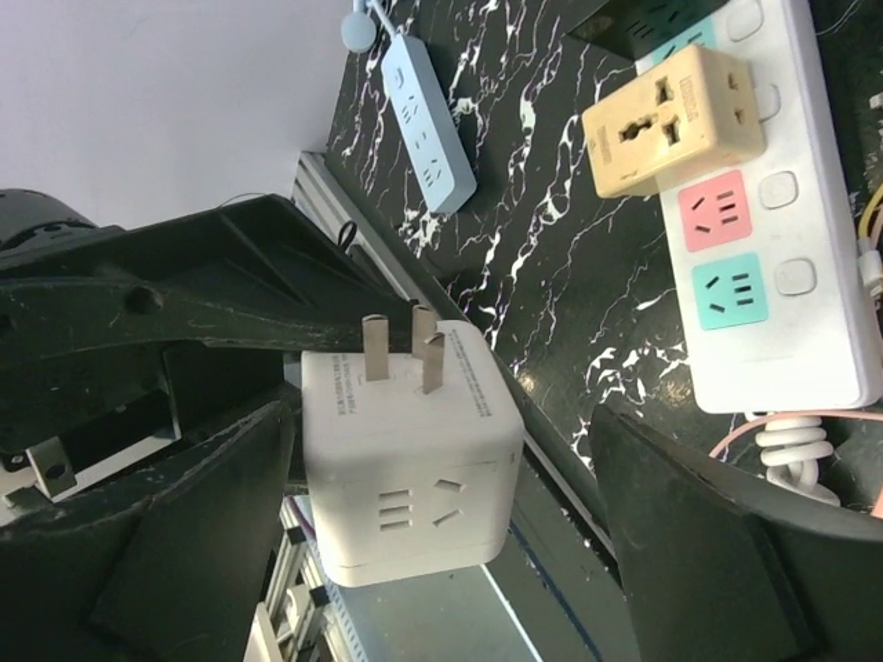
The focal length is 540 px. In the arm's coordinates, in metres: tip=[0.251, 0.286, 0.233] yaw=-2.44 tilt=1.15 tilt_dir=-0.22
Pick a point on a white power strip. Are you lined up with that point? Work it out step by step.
White power strip: at (777, 309)
Going straight down, the gripper lands at: (440, 407)
Gap right in the image ≈ 0.009 m
Gap up in the image ≈ 0.025 m
Image right, in the arm's axes = (cos(yaw), sin(yaw)) = (cos(-2.44), sin(-2.44)) = (-0.764, -0.645)
Image up, in the arm's axes = (-sin(yaw), cos(yaw)) = (0.645, -0.764)
Move = gap right × image right + gap up × image up = 0.009 × (-0.764, -0.645) + 0.025 × (0.645, -0.764) = (0.009, -0.025) m
New position = tip + move = (0.251, 0.286) + (0.009, -0.025) = (0.260, 0.261) m
Length of the move = √(0.009² + (-0.025)²) = 0.027 m
Lined up (within 0.02 m)? 0.027 ≥ 0.02, so no
